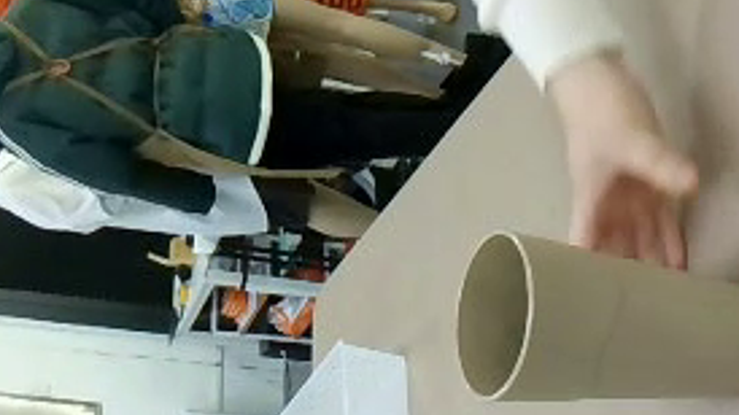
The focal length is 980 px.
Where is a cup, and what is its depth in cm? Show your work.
Position in the image: (610, 319)
Endpoints: (613, 257), (613, 397)
Apparent size = 397 - 257 = 140 px
True size ≈ 7.1 cm
Distance from the camera = focal length * true size / apparent size = 980 * 7.1 / 140 = 49.7 cm
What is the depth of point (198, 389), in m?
4.527
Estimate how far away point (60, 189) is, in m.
2.338
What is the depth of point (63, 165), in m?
2.098
